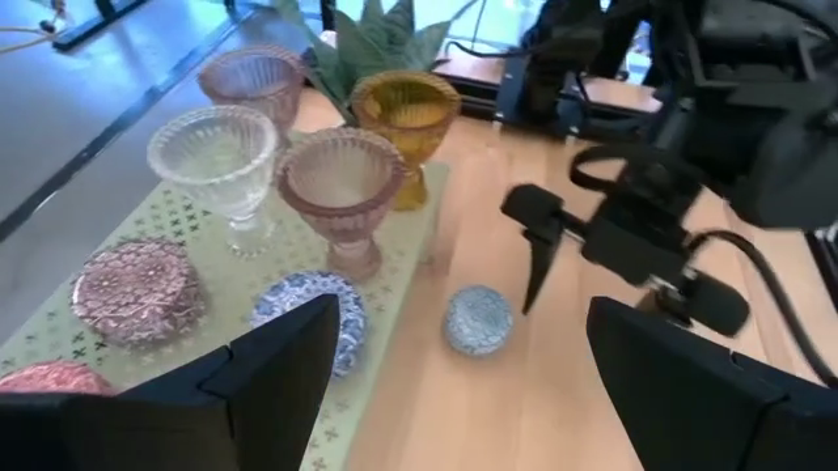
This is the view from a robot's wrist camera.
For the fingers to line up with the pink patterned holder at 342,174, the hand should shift 5.6cm to the left.
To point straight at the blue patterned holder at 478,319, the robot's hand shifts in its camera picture down.
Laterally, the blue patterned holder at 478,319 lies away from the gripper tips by 3.9cm to the right.
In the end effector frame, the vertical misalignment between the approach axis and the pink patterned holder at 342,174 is 0.8cm up.
